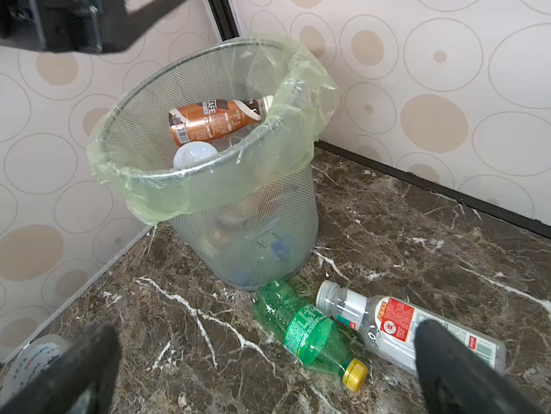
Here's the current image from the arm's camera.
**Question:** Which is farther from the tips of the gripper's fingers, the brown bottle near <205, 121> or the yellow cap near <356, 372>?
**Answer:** the brown bottle

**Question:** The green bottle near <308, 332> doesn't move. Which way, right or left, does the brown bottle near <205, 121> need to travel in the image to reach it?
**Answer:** right

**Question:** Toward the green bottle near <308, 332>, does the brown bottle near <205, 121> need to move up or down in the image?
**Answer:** down

